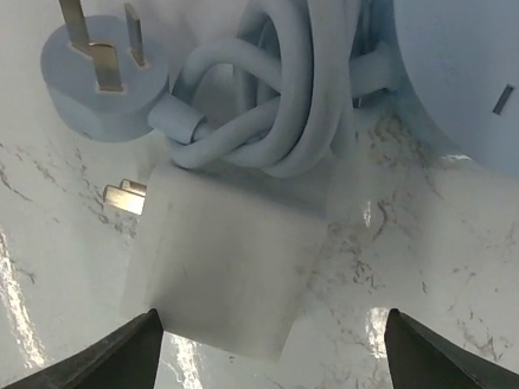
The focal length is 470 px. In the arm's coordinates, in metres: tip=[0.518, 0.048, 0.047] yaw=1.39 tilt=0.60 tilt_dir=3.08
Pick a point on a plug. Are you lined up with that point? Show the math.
Plug: at (104, 71)
Where the gripper would land if lowered vertically: (271, 324)
Error right in the image ≈ -0.045 m
Error up in the image ≈ 0.076 m
Image right, in the arm's axes = (cos(yaw), sin(yaw)) = (cos(1.39), sin(1.39)) = (0.180, 0.984)
Image up, in the arm's axes = (-sin(yaw), cos(yaw)) = (-0.984, 0.180)
Move = error right × image right + error up × image up = -0.045 × (0.180, 0.984) + 0.076 × (-0.984, 0.180) = (-0.083, -0.031) m
Target = tip + move = (0.518, 0.048) + (-0.083, -0.031) = (0.435, 0.017) m
Length of the move = √((-0.083)² + (-0.031)²) = 0.089 m
Lined up (within 0.02 m)? 0.089 ≥ 0.02, so no
